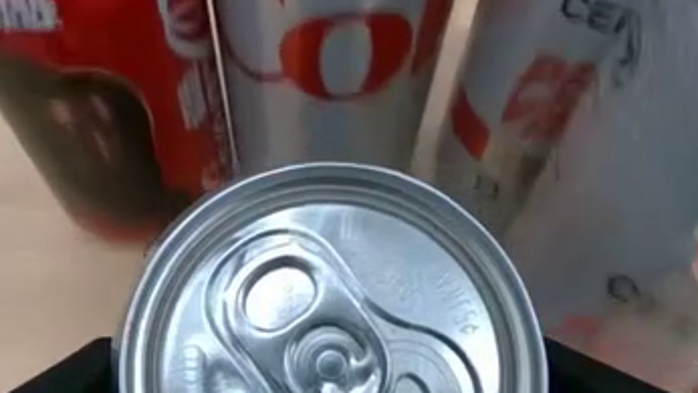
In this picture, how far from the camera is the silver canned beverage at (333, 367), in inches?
about 3.5 in
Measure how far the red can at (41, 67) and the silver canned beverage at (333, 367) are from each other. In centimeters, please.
about 10.4 cm
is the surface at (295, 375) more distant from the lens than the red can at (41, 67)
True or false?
false
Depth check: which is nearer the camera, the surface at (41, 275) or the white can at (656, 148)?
the white can at (656, 148)
